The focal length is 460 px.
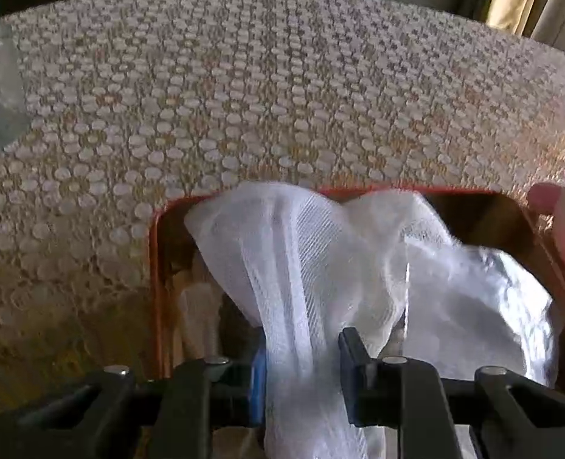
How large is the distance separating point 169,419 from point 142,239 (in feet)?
0.604

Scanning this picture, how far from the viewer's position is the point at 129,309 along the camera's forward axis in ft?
0.720

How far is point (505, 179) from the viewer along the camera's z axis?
33.1cm

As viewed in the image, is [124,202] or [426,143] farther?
[426,143]

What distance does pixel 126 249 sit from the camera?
24.1 centimetres

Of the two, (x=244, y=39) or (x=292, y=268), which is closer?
(x=292, y=268)

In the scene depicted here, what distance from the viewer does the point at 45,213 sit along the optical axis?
0.810 feet

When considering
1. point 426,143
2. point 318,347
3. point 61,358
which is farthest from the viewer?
point 426,143

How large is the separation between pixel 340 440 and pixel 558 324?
0.131 m

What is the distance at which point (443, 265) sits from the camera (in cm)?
15.1

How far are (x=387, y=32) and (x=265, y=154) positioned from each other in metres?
0.260

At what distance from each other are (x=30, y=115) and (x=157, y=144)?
0.110 m

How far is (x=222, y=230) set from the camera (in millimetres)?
155

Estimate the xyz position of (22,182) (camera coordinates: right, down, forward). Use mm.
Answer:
(-168, -30, 259)

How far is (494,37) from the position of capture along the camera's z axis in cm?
52.1

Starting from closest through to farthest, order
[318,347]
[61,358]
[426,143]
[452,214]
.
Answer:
[318,347], [61,358], [452,214], [426,143]

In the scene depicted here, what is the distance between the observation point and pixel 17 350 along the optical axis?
193 millimetres

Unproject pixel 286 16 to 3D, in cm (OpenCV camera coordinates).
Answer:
(0.2, -22.5, 44.5)

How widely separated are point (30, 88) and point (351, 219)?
297 mm

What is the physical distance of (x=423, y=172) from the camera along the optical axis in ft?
1.042

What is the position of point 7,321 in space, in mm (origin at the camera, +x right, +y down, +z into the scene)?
(-143, 47, 202)

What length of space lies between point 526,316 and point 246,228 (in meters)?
0.109

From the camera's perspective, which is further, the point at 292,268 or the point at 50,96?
the point at 50,96
